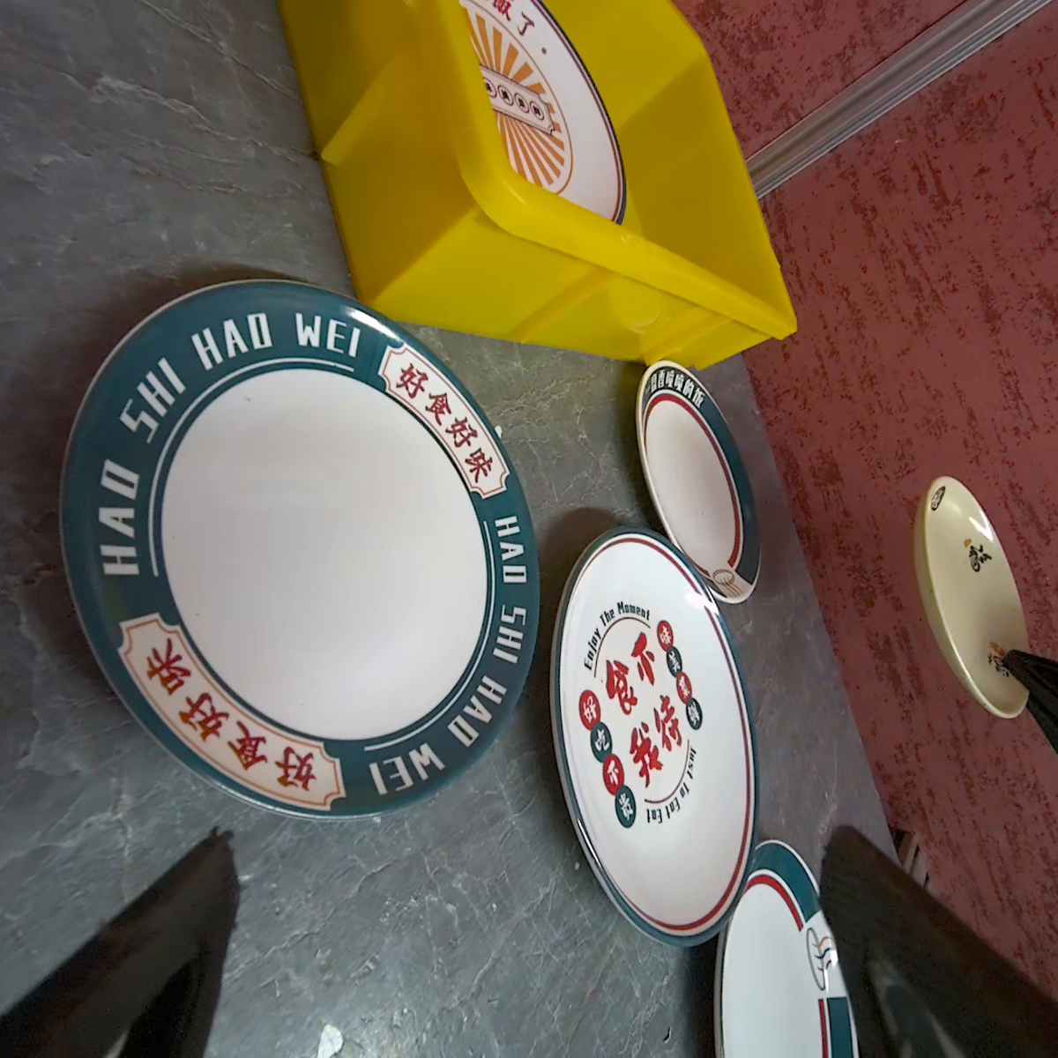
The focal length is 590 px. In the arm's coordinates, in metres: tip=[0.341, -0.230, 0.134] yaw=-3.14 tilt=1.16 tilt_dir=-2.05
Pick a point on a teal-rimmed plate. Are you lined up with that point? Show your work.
Teal-rimmed plate: pixel (323, 549)
Spot straight below the gripper: (212, 855)
Gap right in the picture: about 0.014 m
Gap up in the picture: about 0.094 m
Picture right, in the arm's axes = (cos(yaw), sin(yaw)) = (cos(-3.14), sin(-3.14)) = (-1.000, -0.002)
Picture up, in the arm's axes = (-sin(yaw), cos(yaw)) = (0.002, -1.000)
Move = gap right * picture right + gap up * picture up = 0.014 * (-1.000, -0.002) + 0.094 * (0.002, -1.000) = (-0.014, -0.094) m
Goal = tip + move = (0.341, -0.230) + (-0.014, -0.094) = (0.327, -0.324) m
Distance to move = sqrt((-0.014)^2 + (-0.094)^2) = 0.095 m
Lined up (within 0.02 m)? 0.095 >= 0.02, so no
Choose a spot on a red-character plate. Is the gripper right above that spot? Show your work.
Red-character plate: pixel (652, 724)
Spot straight below the gripper: (212, 855)
Gap right in the picture: about 0.230 m
Gap up in the picture: about 0.064 m
Picture right, in the arm's axes = (cos(yaw), sin(yaw)) = (cos(-3.14), sin(-3.14)) = (-1.000, -0.002)
Picture up, in the arm's axes = (-sin(yaw), cos(yaw)) = (0.002, -1.000)
Move = gap right * picture right + gap up * picture up = 0.230 * (-1.000, -0.002) + 0.064 * (0.002, -1.000) = (-0.230, -0.064) m
Goal = tip + move = (0.341, -0.230) + (-0.230, -0.064) = (0.111, -0.294) m
Distance to move = sqrt((-0.230)^2 + (-0.064)^2) = 0.239 m
Lined up (within 0.02 m)? 0.239 >= 0.02, so no
